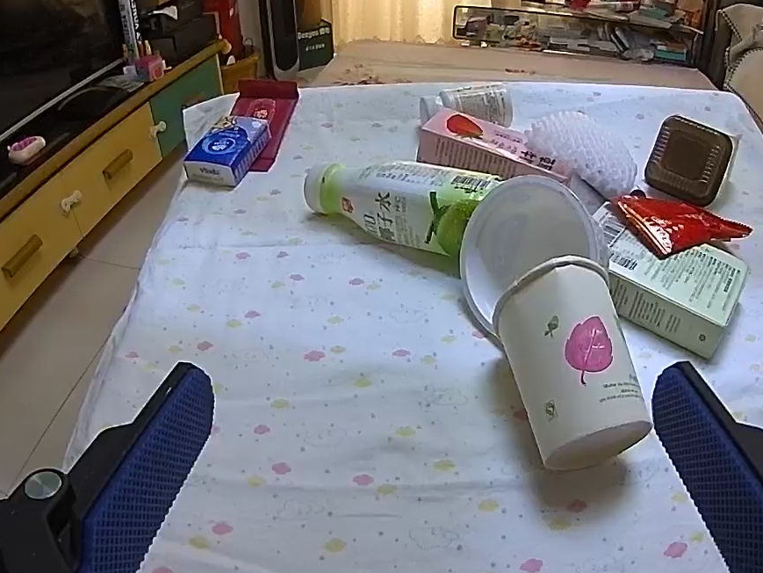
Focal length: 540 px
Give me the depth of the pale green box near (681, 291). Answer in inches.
12.0
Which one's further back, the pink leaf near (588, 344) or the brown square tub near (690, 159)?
brown square tub
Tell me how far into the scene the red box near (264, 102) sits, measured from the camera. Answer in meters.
0.546
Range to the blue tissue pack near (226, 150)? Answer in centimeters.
45.6
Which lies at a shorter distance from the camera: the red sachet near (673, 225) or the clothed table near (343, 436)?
clothed table
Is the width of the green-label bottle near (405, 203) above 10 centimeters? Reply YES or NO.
NO
